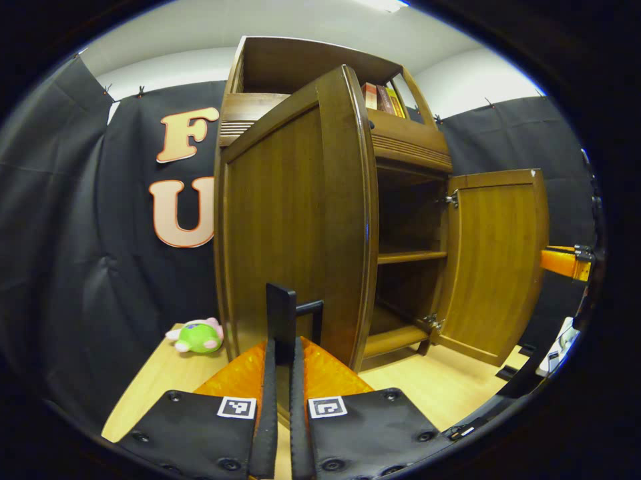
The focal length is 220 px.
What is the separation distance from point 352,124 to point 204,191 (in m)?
0.789

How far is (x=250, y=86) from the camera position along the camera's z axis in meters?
0.668

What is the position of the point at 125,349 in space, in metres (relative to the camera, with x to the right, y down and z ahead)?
(-0.798, 0.548, 0.503)

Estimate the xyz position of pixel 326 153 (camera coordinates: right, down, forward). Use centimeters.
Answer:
(0.8, -8.1, 16.3)

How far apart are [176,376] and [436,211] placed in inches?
35.66

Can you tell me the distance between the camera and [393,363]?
532 mm

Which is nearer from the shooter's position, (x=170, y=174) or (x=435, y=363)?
(x=435, y=363)

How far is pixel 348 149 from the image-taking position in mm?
144

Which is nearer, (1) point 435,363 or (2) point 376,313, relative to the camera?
(1) point 435,363

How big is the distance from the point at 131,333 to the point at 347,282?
1.019m

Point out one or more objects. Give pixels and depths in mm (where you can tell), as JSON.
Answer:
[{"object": "pale wooden floor", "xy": [443, 387]}, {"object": "small green plush toy", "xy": [197, 336], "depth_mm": 515}]

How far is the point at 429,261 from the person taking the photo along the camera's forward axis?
1.929 ft

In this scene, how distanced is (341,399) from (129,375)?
3.577 ft

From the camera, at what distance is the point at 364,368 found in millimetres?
511

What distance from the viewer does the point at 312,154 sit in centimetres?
17.9

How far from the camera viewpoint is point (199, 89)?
27.92 inches

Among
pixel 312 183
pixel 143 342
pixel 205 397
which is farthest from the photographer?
pixel 143 342

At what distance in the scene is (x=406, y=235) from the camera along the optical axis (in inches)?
26.80
